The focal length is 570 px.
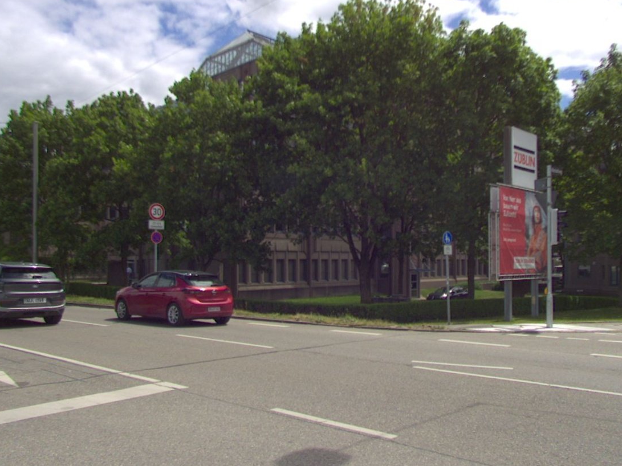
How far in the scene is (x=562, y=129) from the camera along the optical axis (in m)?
26.9

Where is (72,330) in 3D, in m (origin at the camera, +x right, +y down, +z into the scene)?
(-5.74, 2.29, 13.75)

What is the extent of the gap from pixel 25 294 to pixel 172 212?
50.9 feet

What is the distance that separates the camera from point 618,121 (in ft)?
76.3

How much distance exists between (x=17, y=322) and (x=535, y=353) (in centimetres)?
1072

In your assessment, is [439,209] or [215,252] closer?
[439,209]

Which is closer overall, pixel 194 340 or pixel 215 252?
pixel 194 340

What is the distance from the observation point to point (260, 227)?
25.9 m

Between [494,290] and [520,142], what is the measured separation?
3842cm

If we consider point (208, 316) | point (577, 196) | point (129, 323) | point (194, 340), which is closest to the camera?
point (194, 340)

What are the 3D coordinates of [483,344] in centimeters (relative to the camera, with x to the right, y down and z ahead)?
(342, 215, 1112)

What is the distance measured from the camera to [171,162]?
1047 inches

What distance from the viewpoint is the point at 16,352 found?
9707 millimetres

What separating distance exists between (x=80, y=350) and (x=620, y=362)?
9207mm

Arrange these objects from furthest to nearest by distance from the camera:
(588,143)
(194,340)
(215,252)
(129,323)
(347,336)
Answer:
(215,252) → (588,143) → (129,323) → (347,336) → (194,340)

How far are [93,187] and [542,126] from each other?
2500cm

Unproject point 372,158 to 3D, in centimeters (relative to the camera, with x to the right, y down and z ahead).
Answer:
(262, -308, 2434)

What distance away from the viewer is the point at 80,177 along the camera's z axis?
32.9 metres

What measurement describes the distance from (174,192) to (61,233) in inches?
471

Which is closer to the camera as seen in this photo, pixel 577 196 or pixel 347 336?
pixel 347 336

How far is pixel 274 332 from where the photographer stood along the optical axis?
1365 centimetres

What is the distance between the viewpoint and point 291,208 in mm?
25978

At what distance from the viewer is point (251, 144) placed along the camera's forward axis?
27358 millimetres
